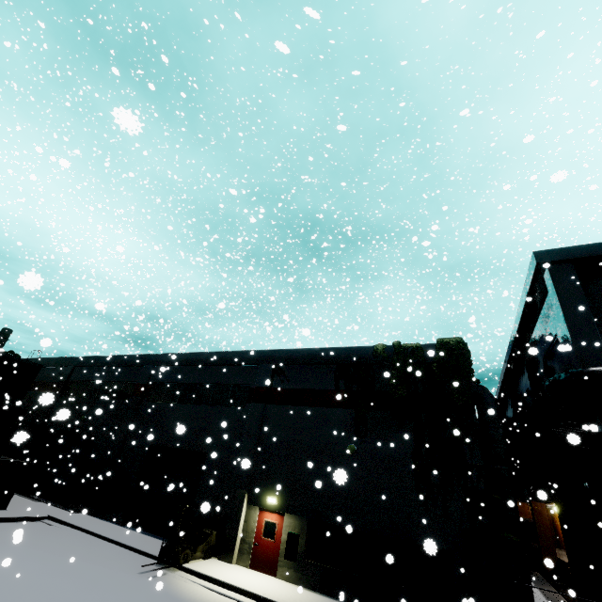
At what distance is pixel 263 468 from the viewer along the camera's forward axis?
16.2m

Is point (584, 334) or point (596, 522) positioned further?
point (596, 522)

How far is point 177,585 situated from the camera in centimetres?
1175

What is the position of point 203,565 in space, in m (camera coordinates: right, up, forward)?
(-4.38, -11.90, 13.53)

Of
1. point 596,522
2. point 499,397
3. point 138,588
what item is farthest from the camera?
point 499,397

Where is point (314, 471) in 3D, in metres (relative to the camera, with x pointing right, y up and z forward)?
(0.68, -8.53, 15.05)

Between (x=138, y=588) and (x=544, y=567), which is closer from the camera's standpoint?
(x=138, y=588)

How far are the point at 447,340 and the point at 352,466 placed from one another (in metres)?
7.75

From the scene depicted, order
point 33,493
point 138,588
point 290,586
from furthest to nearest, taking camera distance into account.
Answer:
point 33,493 → point 290,586 → point 138,588

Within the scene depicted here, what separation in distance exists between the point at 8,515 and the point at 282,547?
1513 cm

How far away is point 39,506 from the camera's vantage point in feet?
63.8

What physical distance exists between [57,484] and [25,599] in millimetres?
17155

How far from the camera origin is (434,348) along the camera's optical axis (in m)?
15.4

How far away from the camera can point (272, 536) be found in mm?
14422

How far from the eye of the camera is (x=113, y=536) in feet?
50.8

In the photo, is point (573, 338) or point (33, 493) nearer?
point (573, 338)

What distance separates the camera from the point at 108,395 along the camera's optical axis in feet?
81.4

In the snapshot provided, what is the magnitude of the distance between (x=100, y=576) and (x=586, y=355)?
842 inches

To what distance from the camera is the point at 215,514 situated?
1603cm

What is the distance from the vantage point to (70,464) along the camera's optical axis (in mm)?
21578

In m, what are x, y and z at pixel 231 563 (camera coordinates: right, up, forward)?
(-3.29, -12.49, 14.30)

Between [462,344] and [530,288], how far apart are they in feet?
19.9

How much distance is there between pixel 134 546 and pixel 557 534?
4735 centimetres
